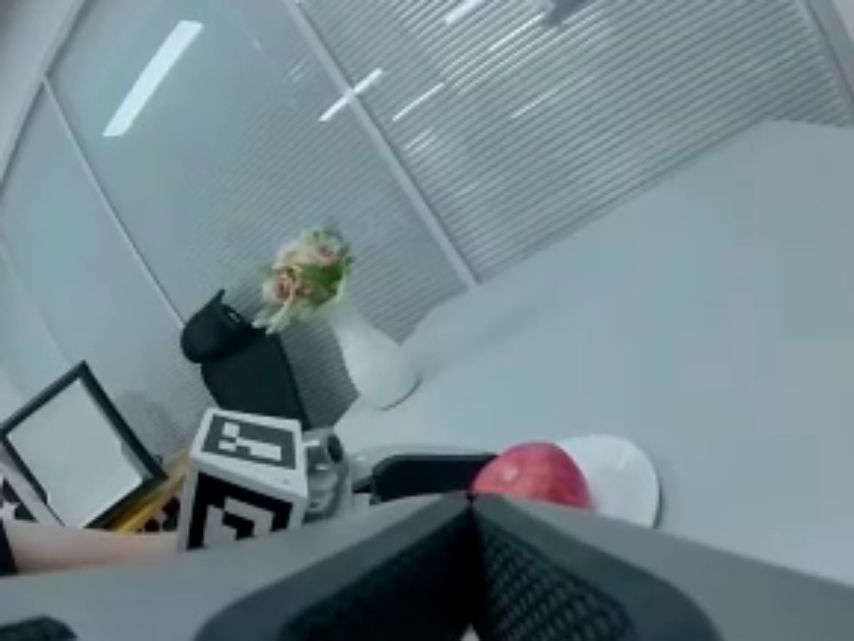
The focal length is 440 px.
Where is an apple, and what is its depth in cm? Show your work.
Location: (536, 474)
Edge pixels: (485, 466), (585, 478)
Span in the image = sqrt((585 - 485)^2 + (478 - 466)^2) = 101 px
Physical span: about 6.4 cm
Distance from the camera = focal length * physical span / span in the image = 440 * 6.4 / 101 = 27.9 cm
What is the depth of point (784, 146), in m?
0.688
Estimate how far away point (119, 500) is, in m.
1.107
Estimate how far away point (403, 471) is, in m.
0.288
